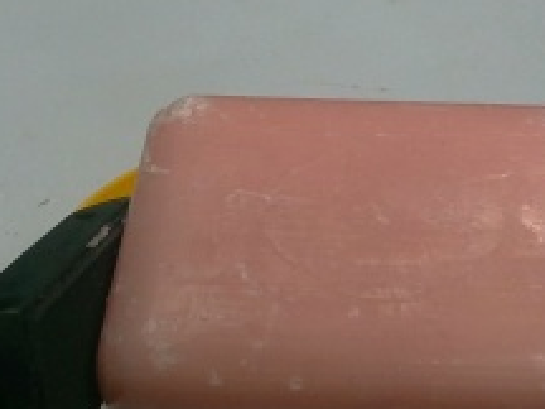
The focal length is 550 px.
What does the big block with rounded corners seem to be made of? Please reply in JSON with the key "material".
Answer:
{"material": "a smooth, waxy-looking solid, possibly soap"}
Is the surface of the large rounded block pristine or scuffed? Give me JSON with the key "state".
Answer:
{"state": "scuffed"}
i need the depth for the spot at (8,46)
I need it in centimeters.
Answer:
around 27.9 centimetres
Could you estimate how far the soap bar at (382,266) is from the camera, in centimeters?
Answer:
around 7.3 centimetres
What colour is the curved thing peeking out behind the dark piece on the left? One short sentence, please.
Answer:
The curved thing is yellow.
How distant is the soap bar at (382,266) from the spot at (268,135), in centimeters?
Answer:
around 2.7 centimetres
